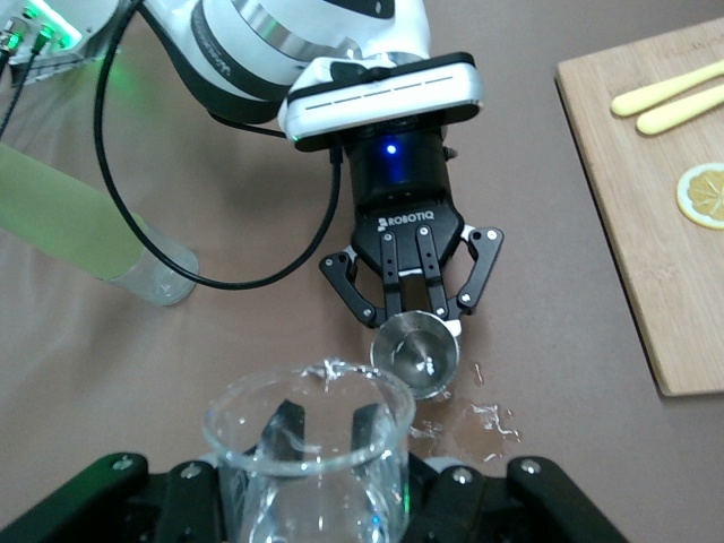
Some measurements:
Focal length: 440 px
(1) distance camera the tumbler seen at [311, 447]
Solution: Around 0.138 m.
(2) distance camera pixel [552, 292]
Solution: Around 0.375 m.
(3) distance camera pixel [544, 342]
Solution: Around 0.362 m.
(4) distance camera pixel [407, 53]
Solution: Around 0.276 m.
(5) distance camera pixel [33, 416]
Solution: Around 0.484 m.
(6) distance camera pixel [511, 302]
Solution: Around 0.382 m.
